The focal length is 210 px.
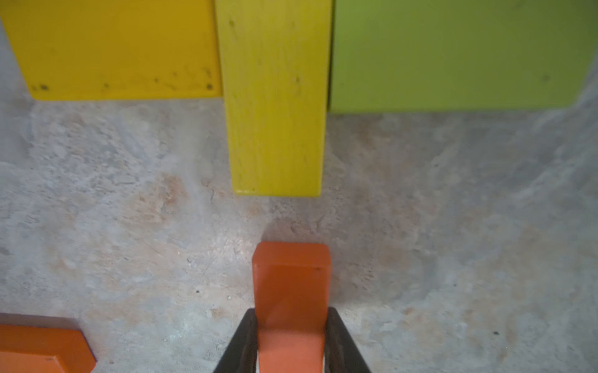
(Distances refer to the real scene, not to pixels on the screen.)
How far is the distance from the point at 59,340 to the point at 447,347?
0.700 feet

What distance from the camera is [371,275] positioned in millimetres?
95

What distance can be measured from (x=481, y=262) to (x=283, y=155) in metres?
0.095

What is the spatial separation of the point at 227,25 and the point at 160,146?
0.049 m

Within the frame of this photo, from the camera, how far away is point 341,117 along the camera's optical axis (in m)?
0.073

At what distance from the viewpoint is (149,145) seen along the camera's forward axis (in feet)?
0.269

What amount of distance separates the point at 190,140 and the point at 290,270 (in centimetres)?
6.0

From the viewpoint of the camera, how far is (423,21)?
0.169 ft

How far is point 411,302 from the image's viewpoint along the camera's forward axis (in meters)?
0.099

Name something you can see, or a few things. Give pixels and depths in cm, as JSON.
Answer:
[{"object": "gripped block", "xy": [290, 290], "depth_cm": 8.0}]

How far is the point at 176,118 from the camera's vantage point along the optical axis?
0.255 ft

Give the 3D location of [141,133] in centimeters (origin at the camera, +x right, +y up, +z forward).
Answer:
(-5.7, 2.3, 8.1)

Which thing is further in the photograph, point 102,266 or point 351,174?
point 102,266

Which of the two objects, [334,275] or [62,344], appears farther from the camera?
[62,344]

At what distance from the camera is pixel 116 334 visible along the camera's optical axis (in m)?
0.125

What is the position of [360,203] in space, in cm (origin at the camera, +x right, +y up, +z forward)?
(2.8, -0.2, 8.4)

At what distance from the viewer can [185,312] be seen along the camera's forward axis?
11.3 centimetres

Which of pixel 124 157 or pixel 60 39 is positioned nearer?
pixel 60 39
